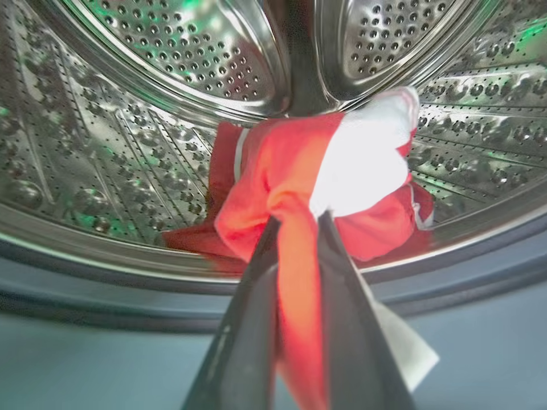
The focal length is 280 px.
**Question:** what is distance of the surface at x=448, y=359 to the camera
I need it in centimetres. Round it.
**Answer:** 14 centimetres

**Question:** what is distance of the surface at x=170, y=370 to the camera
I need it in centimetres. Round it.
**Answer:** 15 centimetres

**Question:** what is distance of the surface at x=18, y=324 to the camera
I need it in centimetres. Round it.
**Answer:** 13 centimetres

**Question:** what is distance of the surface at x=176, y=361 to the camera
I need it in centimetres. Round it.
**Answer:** 15 centimetres

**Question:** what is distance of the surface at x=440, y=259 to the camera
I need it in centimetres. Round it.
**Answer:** 16 centimetres

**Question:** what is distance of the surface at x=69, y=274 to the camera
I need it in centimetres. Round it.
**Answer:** 15 centimetres

